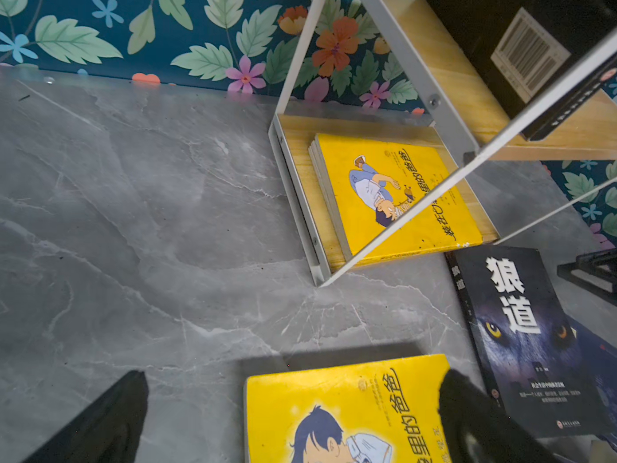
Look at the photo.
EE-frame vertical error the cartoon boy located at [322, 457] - Down: 17.1 centimetres.
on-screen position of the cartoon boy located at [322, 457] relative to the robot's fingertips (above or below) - Below.
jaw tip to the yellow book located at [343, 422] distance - 19.1 centimetres.
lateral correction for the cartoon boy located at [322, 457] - Right: 2.3 centimetres.
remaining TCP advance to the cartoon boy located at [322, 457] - 6.6 centimetres.
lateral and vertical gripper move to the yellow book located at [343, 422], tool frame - Right: 4.2 centimetres, down: 16.5 centimetres.
